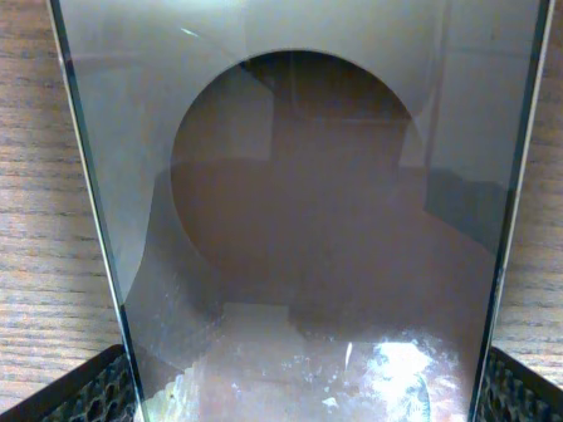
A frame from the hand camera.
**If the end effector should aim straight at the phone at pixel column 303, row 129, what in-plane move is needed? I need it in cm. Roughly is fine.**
right 0 cm; up 5 cm

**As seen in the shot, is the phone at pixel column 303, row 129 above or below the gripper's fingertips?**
above

